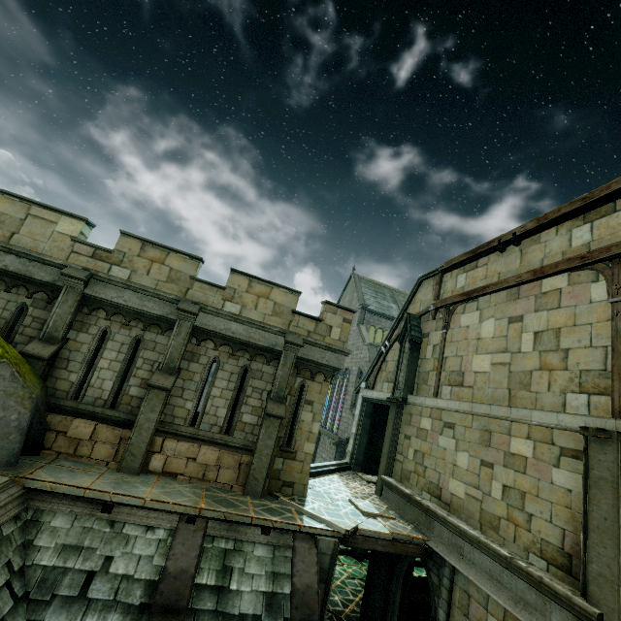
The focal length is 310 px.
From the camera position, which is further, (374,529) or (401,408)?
(401,408)

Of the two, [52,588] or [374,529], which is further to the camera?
[374,529]

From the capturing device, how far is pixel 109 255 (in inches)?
379

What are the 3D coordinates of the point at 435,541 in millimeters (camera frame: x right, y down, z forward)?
(3652, 6778, 9094)

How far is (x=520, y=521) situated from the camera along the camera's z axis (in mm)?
7410

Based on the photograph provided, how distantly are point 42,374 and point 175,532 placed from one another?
5.50m

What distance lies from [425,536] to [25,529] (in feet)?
33.2

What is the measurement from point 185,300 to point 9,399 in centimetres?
465

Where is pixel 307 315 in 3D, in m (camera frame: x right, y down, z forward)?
(-0.12, 0.19, 10.98)

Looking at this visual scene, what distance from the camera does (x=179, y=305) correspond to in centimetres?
954

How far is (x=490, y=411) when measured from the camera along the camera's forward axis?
30.1 ft

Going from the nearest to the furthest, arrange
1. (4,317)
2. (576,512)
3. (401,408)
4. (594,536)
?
(594,536)
(576,512)
(4,317)
(401,408)

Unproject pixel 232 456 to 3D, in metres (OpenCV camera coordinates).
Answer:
(-2.39, 4.47, 9.51)

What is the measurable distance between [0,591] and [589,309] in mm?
13450

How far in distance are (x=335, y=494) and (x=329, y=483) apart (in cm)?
130

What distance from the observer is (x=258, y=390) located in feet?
33.7

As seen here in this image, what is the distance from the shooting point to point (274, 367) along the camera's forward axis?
1057 cm

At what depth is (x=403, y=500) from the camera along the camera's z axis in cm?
1106

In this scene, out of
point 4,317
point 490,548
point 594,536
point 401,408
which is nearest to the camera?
point 594,536

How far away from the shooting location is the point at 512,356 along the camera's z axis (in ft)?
30.7

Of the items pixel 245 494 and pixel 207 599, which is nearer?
pixel 207 599

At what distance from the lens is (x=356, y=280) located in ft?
132

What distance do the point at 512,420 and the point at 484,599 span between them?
414 centimetres
